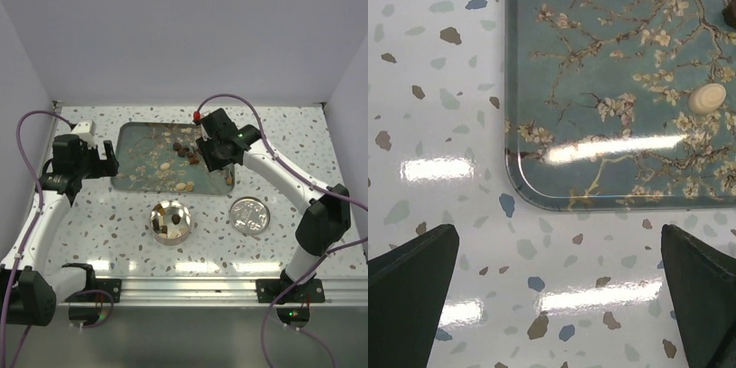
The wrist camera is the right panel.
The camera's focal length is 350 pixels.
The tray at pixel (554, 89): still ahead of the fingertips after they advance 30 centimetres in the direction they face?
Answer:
Nope
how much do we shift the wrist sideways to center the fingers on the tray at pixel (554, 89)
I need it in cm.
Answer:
1.1 centimetres left, approximately.
